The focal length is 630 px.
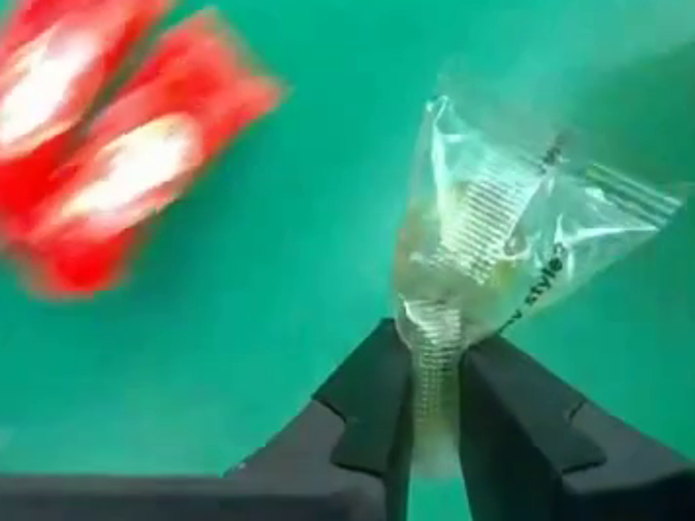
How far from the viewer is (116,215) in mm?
193

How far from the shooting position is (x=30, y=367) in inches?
8.36

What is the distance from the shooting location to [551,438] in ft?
0.21

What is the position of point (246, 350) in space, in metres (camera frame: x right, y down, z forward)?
(-0.034, 0.031, 0.220)

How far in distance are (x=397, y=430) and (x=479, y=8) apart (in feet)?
0.64

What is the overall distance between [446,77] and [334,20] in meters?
0.04

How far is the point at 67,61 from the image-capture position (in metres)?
0.19

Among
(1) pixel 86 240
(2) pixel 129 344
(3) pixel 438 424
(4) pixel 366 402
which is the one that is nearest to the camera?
(4) pixel 366 402

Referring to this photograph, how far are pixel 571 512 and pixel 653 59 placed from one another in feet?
0.74

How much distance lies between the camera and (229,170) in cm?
21.7

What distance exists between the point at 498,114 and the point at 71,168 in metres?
0.14

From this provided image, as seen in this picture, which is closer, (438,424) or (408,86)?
(438,424)

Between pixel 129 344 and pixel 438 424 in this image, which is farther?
pixel 129 344

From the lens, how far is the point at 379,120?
0.22m

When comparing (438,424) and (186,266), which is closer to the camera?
(438,424)

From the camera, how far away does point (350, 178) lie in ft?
0.73

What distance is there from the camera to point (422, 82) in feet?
0.73

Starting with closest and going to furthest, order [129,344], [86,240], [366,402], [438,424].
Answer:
1. [366,402]
2. [438,424]
3. [86,240]
4. [129,344]

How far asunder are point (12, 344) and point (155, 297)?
0.155ft

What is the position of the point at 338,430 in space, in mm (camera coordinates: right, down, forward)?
(-1, 18, 67)

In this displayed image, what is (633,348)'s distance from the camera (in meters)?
0.24

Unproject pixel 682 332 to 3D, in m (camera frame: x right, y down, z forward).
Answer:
(0.130, 0.028, 0.239)

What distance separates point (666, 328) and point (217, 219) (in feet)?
0.57
